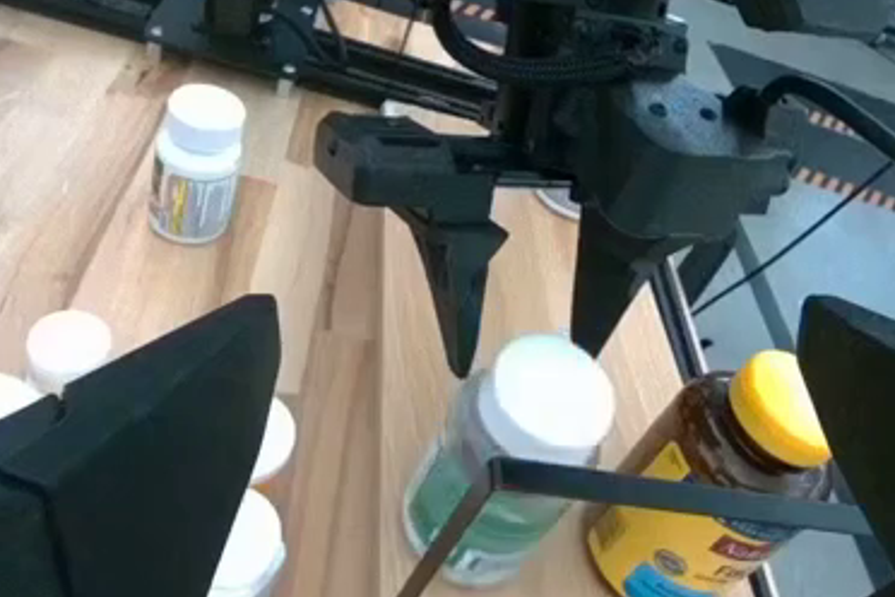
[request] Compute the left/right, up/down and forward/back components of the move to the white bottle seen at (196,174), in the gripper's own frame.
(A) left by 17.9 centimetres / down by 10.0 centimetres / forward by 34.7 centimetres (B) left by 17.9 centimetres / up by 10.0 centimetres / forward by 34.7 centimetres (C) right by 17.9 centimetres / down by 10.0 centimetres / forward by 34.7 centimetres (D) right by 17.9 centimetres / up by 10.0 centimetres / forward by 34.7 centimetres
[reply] (A)
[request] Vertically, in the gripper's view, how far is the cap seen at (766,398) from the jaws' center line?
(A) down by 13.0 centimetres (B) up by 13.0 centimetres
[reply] (A)
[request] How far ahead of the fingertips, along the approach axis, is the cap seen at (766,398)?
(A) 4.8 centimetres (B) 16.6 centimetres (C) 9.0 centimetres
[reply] (B)
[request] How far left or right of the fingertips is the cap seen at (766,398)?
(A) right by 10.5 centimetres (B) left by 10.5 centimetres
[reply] (A)
